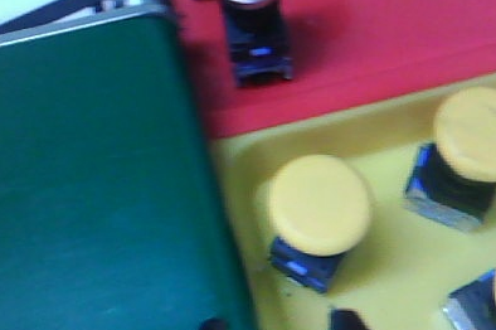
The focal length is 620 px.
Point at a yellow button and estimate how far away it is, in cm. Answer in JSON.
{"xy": [320, 207], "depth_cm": 22.0}
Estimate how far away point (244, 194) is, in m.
0.29
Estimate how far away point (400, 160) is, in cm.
30.9
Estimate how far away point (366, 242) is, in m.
0.29
